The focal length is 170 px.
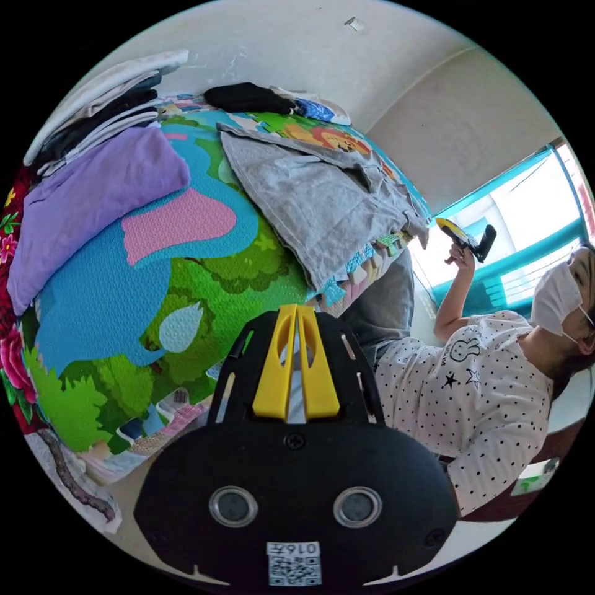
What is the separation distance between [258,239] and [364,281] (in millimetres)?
223

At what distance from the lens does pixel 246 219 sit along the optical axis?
249mm

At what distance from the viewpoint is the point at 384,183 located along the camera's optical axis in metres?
0.52

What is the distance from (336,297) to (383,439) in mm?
254

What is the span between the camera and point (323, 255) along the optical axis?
0.900ft

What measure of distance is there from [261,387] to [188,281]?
0.18 metres

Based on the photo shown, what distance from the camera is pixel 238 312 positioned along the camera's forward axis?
211mm

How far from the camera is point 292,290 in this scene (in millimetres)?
253

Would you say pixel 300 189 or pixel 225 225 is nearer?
pixel 225 225

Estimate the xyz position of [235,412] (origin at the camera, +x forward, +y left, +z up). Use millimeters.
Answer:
(57, 26, -43)

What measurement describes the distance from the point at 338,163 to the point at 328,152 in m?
0.04

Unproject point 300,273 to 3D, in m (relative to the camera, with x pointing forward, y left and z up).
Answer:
(0.265, 0.002, 0.045)

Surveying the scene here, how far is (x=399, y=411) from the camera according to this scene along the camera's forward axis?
36.1 cm

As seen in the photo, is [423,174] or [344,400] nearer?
[344,400]

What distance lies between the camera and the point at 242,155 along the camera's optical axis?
28.7 centimetres

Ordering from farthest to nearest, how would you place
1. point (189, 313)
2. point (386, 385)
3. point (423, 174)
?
point (423, 174)
point (386, 385)
point (189, 313)

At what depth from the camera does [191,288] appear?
0.624 ft

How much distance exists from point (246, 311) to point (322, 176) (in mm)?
371

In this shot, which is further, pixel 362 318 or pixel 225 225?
pixel 362 318

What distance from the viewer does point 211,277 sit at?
204 millimetres

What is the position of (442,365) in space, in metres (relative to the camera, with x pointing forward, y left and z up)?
(0.324, -0.340, -0.151)

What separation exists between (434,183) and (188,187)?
201.4 centimetres

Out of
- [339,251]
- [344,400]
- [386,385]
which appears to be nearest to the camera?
[344,400]
